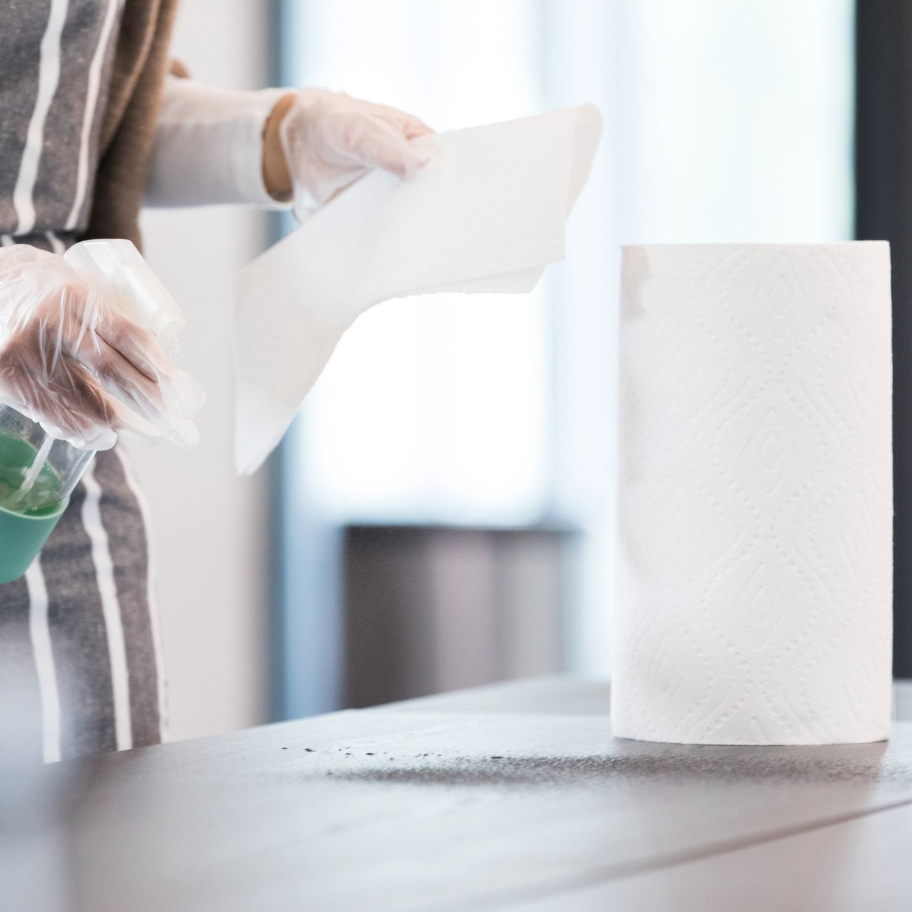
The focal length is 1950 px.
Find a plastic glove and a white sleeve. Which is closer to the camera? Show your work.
Plastic glove: at (345, 143), depth ≈ 140.0 cm
White sleeve: at (211, 147), depth ≈ 155.7 cm
Depths: 140.0 < 155.7
Closer to the camera: plastic glove
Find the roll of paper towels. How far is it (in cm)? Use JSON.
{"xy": [753, 493], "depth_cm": 115.7}
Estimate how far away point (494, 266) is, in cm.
124.4
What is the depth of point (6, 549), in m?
1.093
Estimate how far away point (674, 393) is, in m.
1.178
